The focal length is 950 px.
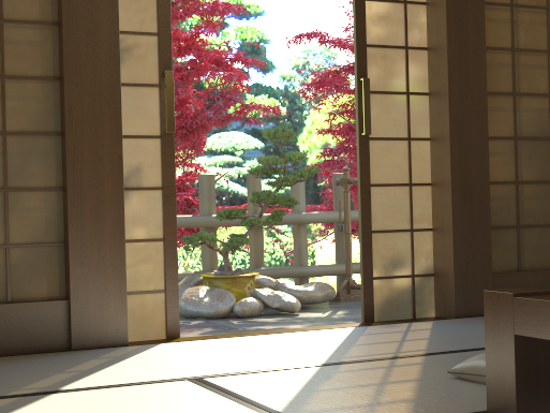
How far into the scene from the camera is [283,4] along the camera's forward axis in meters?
11.5

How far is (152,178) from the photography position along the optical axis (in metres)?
4.61

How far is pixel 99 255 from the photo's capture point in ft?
14.1

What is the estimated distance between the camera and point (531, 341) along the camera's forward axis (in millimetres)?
2550

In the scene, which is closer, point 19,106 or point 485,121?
point 19,106

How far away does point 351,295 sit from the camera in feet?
24.4

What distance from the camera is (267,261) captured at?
37.6 ft

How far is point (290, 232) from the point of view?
37.8 feet

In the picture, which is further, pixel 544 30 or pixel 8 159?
pixel 544 30

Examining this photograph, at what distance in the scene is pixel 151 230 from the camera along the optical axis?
4.60 metres

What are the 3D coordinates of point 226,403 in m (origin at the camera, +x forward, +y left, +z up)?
(2.92, 0.15, -0.61)

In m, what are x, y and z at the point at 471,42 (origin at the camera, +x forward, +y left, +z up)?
(5.15, -1.06, 0.89)

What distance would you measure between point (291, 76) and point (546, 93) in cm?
632

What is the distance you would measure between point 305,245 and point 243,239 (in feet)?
3.98

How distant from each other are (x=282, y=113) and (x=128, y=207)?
23.3 feet

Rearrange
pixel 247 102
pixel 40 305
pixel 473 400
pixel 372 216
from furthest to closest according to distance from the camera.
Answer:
1. pixel 247 102
2. pixel 372 216
3. pixel 40 305
4. pixel 473 400

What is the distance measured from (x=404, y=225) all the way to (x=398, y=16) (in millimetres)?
1142

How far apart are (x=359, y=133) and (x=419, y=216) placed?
0.58 meters

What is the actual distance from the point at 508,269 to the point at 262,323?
161 cm

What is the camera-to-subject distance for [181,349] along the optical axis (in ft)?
13.6

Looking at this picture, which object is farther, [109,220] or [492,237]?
[492,237]

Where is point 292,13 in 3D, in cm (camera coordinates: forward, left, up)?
(1157, -21, 234)

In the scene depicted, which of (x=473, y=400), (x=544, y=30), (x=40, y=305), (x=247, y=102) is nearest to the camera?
(x=473, y=400)
